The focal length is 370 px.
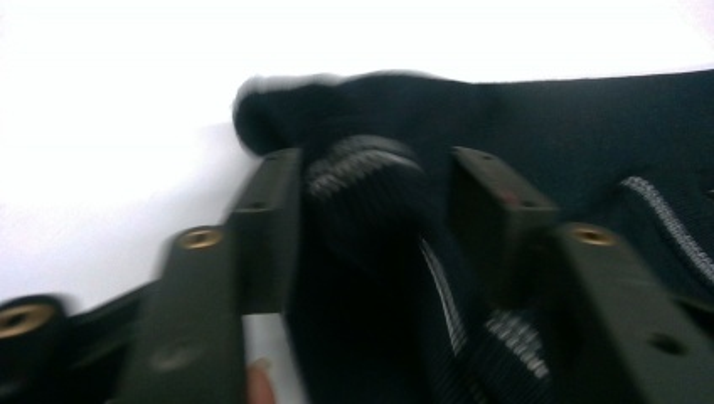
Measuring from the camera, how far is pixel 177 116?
0.574 feet

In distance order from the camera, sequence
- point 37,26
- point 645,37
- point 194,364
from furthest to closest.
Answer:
1. point 645,37
2. point 37,26
3. point 194,364

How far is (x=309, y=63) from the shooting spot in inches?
8.22

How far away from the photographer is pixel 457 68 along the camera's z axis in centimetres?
23.4

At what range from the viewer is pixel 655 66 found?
11.28 inches

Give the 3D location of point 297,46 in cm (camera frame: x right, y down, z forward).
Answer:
(-3.5, -9.1, 21.3)

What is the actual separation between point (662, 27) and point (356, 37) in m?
0.288

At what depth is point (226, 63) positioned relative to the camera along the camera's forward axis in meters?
0.196

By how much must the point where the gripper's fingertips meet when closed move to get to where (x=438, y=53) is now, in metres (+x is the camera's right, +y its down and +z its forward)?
(0.048, -0.093, 0.129)

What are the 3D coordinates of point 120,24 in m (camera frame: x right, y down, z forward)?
(-0.127, -0.095, 0.194)

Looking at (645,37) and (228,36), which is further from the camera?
(645,37)

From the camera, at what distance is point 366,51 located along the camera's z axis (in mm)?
223

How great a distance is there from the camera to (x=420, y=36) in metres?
0.241

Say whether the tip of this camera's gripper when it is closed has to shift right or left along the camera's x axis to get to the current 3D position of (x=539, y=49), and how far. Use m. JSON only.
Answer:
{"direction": "right", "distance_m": 0.127}

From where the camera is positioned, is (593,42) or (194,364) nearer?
(194,364)

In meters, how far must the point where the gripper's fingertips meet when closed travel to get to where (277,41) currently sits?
0.146

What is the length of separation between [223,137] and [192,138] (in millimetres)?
14

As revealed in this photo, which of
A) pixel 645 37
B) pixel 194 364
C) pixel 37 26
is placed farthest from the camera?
pixel 645 37

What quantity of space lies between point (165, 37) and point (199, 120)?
0.059m

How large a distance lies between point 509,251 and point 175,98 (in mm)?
170

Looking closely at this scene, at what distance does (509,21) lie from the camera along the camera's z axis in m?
0.272

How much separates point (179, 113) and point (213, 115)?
0.61 inches

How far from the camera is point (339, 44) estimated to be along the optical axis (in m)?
0.220

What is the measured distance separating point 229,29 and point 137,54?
51 mm

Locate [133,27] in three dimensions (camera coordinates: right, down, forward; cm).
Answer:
(-12.0, -9.4, 19.5)

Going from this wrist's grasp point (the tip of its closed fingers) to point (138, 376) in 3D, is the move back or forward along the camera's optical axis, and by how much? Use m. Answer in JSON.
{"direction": "back", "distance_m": 0.060}

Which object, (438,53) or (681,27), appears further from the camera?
(681,27)
